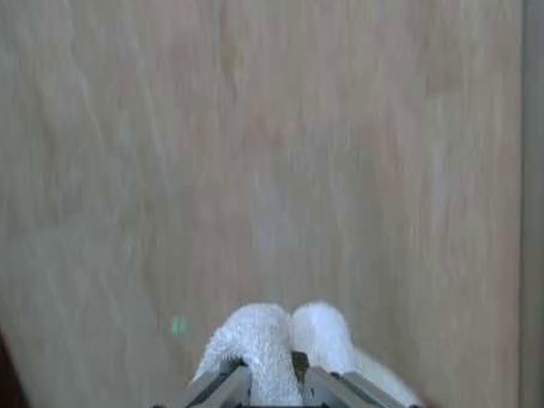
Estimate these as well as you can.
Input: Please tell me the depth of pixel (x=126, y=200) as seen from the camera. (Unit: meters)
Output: 0.341 m
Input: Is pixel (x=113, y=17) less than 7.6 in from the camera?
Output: No
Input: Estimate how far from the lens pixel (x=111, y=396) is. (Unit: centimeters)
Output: 37.8 cm
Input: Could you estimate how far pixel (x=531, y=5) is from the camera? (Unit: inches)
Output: 13.3 in
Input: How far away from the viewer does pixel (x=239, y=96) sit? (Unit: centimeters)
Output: 33.4 cm
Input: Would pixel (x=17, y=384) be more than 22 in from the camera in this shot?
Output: No
